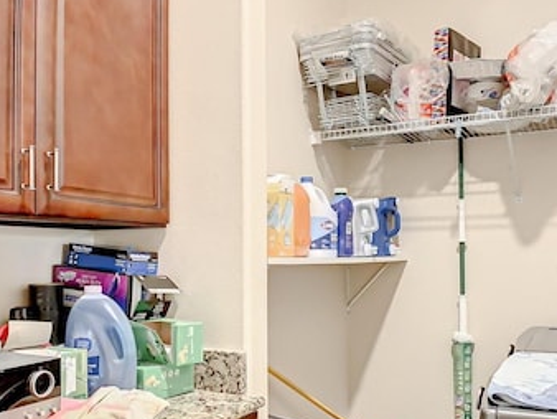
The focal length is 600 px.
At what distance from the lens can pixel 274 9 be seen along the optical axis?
7.77 feet

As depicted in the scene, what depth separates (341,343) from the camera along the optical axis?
2.76m

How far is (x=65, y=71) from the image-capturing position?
145 cm

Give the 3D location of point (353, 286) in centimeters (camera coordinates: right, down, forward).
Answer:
(36, 37, 282)

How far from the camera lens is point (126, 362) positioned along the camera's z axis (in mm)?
1433

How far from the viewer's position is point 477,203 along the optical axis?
257 centimetres

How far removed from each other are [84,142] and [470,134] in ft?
5.40

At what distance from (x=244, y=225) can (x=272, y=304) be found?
0.72 m

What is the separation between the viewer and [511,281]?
2470mm

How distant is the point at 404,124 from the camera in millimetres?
2380

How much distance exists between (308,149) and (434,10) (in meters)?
0.86

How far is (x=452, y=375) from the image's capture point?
2558mm

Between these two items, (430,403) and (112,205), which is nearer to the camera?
(112,205)

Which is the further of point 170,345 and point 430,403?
point 430,403

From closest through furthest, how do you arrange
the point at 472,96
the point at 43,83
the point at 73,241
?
1. the point at 43,83
2. the point at 73,241
3. the point at 472,96

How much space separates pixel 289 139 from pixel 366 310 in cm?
91

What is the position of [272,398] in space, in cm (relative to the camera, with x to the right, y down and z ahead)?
(-2, 73, 226)

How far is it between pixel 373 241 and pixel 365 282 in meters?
0.45

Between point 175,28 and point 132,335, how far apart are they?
882 mm

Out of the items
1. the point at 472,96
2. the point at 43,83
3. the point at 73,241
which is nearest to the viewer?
the point at 43,83

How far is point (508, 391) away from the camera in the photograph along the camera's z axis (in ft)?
4.21

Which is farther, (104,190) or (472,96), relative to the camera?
(472,96)

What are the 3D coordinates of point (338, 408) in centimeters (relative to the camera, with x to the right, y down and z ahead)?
(28, 93, 270)
